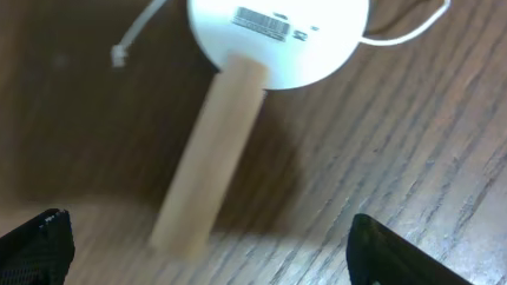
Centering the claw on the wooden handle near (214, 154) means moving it 0.3 centimeters to the right and 1.0 centimeters up.
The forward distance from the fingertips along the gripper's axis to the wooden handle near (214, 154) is 2.5 centimeters.
